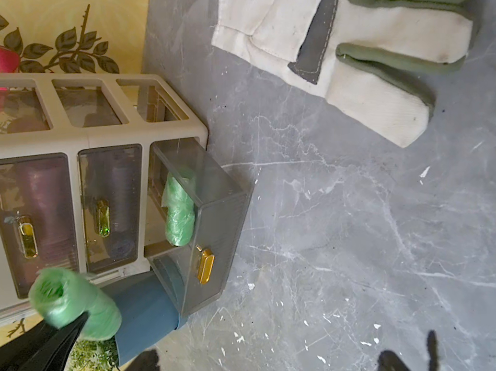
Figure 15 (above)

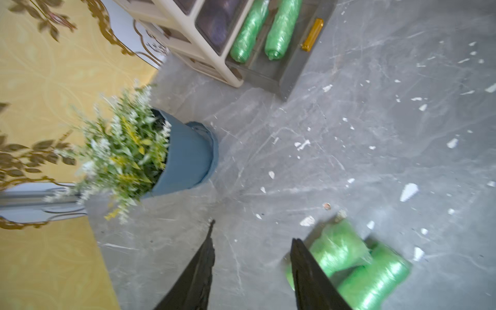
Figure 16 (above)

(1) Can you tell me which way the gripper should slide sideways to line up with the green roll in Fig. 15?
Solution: left
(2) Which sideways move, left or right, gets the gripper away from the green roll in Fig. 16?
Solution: left
